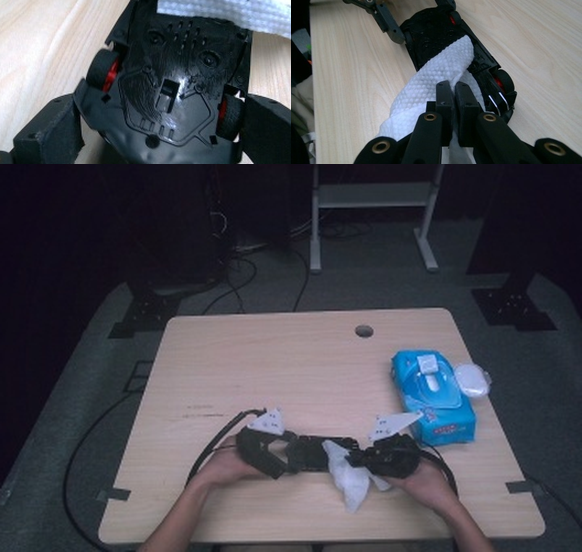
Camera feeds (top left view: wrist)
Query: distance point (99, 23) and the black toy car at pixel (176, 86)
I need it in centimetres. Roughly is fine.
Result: 9 centimetres.
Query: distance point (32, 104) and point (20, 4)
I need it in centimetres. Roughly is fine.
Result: 8 centimetres.
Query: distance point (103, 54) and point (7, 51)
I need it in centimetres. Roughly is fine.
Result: 8 centimetres.
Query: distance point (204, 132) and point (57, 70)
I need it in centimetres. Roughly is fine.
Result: 9 centimetres.
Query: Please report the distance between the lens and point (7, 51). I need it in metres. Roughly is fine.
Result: 0.14 metres.
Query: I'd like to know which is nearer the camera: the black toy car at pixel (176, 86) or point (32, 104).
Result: The black toy car at pixel (176, 86).
